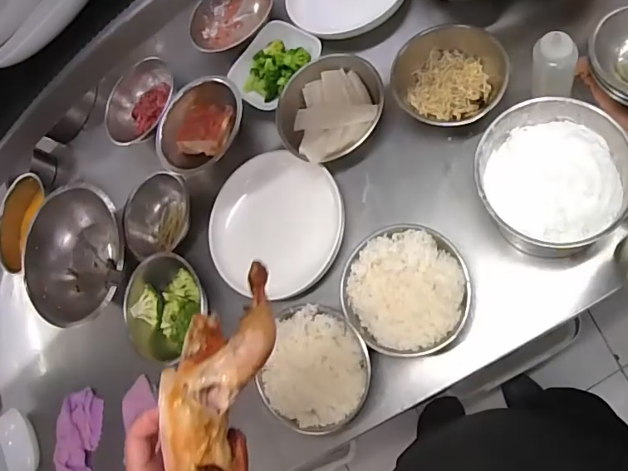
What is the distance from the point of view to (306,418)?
0.672 meters

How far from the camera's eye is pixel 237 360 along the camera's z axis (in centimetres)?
36.2

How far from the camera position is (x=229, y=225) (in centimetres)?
80.9

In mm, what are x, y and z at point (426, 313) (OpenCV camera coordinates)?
(147, 102, 656)

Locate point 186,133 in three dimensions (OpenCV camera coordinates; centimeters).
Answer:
(-22.9, -17.2, 85.8)

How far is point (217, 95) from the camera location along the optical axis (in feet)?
2.860

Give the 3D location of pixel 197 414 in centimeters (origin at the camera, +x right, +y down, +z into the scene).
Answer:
(-8.9, 11.9, 34.0)

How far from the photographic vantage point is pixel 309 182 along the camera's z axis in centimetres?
76.9

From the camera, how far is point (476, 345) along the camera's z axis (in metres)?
0.706

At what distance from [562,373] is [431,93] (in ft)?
3.579

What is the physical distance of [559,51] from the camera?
54.9cm

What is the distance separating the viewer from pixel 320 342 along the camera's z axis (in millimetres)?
678

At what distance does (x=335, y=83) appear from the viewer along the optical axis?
0.785 m
